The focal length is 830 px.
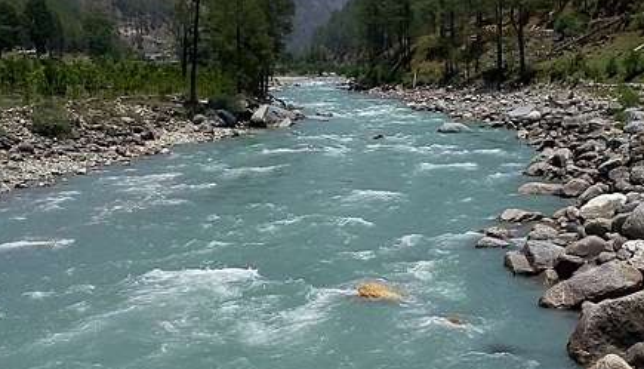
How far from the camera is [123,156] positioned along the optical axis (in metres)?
41.5

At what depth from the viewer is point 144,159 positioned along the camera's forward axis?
136 feet

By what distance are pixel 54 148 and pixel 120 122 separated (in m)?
7.98

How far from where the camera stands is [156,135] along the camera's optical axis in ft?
156

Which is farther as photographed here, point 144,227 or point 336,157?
point 336,157

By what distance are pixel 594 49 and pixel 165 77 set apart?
3569cm

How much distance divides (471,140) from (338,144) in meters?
7.11

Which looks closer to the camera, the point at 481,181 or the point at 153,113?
the point at 481,181

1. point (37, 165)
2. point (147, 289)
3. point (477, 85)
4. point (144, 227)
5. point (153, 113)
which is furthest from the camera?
point (477, 85)

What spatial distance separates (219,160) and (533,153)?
584 inches

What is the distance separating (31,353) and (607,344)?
10.3 m

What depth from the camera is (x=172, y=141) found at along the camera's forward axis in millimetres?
47258

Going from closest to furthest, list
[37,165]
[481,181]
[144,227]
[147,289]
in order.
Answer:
[147,289] → [144,227] → [481,181] → [37,165]

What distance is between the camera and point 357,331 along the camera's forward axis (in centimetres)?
1585

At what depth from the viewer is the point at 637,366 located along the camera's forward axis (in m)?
12.8

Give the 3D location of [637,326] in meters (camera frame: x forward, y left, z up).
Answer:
(13.67, -5.34, -2.41)

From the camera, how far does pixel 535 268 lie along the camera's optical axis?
61.6ft

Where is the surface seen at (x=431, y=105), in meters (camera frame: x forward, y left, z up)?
(65.01, -8.66, 6.20)

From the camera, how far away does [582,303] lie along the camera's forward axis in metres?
16.1

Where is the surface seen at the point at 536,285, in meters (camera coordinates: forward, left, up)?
(18.05, -4.76, -2.23)

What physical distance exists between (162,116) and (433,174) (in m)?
24.2

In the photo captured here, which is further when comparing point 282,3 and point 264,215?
point 282,3

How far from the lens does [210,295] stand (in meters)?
18.3
